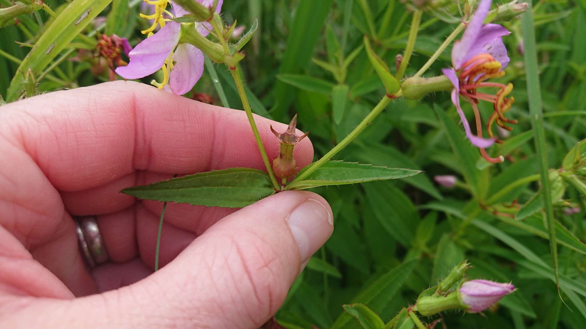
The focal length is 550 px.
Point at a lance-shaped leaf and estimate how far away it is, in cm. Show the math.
Position in the image: (210, 188)
Opposite edges: (124, 192), (271, 185)
Size in the image = sqrt((271 - 124)^2 + (192 - 185)^2) = 147 px
Real size: about 3.7 cm
Depth = focal length * real size / size in the image = 550 * 3.7 / 147 = 13.8 cm
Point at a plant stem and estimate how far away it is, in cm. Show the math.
Position in the image: (244, 99)
Opposite edges: (214, 14), (277, 190)
Size in the image = sqrt((277 - 214)^2 + (190 - 14)^2) = 187 px
Real size: about 4.3 cm
Depth = focal length * real size / size in the image = 550 * 4.3 / 187 = 12.6 cm
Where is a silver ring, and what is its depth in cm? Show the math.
Position in the image: (91, 241)
Opposite edges: (83, 216), (98, 264)
Size in the image = sqrt((98 - 83)^2 + (264 - 216)^2) = 50 px
Real size: about 1.6 cm
Depth = focal length * real size / size in the image = 550 * 1.6 / 50 = 17.6 cm
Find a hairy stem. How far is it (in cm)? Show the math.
Position in the image: (346, 138)
Opposite edges: (285, 189), (399, 90)
Size in the image = sqrt((399 - 285)^2 + (189 - 90)^2) = 151 px
Real size: about 3.6 cm
Depth = focal length * real size / size in the image = 550 * 3.6 / 151 = 13.1 cm
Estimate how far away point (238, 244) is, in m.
0.124
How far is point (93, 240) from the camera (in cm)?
17.5
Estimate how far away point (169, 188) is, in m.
0.132
